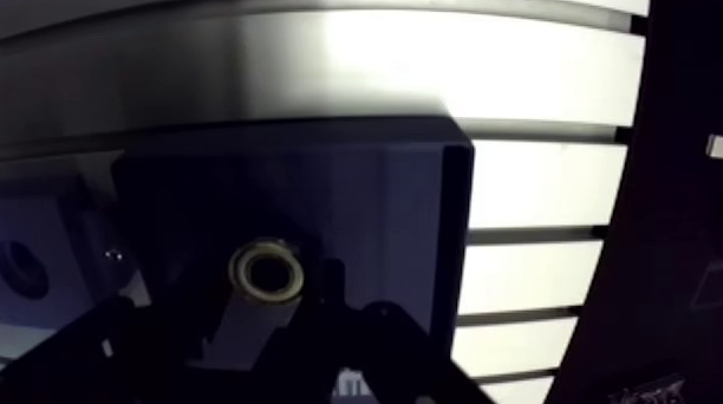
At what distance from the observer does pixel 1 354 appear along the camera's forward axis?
0.228m

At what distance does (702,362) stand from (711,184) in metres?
1.130

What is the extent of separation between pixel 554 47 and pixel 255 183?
0.424ft

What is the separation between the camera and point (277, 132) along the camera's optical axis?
15.5 cm

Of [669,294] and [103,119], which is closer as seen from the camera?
[103,119]

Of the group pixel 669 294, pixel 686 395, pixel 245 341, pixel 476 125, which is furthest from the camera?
pixel 686 395

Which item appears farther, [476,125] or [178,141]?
[476,125]

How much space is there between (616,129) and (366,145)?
12.4 cm

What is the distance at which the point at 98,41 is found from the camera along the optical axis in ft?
0.485

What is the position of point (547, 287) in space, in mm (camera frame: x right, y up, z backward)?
(94, -43, -213)

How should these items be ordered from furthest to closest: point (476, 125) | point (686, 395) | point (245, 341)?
point (686, 395), point (245, 341), point (476, 125)

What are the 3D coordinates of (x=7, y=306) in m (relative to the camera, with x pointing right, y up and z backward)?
(-0.182, -0.052, -0.176)

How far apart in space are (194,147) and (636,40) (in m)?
0.180

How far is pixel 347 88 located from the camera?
0.164m

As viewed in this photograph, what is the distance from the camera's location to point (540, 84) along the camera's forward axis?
16.5cm

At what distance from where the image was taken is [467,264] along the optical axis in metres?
0.203

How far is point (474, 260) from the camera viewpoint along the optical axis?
7.99 inches

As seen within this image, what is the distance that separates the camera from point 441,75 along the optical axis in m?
0.163

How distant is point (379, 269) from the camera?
19.4 centimetres

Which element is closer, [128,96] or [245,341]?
[128,96]

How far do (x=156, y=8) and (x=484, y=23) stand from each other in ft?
0.407

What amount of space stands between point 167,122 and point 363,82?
0.256 ft

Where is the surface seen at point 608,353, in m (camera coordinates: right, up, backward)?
(1.047, -0.627, -1.622)
